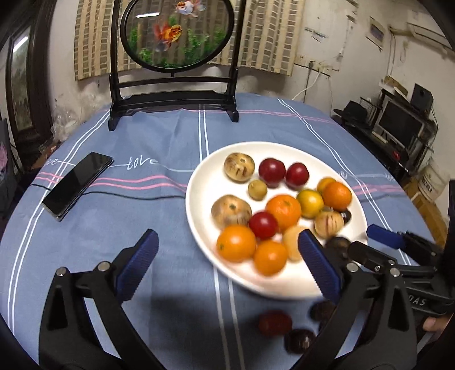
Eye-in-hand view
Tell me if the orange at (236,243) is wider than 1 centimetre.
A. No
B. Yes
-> B
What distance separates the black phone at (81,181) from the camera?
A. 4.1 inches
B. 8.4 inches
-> B
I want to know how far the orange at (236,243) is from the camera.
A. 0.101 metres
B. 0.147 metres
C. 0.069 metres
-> B
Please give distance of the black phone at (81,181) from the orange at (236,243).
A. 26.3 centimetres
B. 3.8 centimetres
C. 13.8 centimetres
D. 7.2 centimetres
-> A
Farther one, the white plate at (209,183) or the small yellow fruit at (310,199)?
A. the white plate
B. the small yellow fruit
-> A
